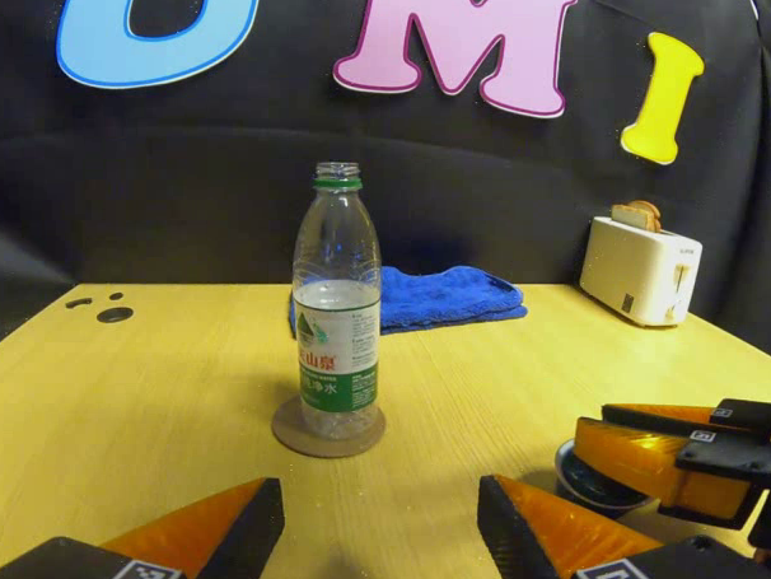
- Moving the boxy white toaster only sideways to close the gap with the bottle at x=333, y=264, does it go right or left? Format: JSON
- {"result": "left"}
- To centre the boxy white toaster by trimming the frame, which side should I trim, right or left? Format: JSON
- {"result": "left"}
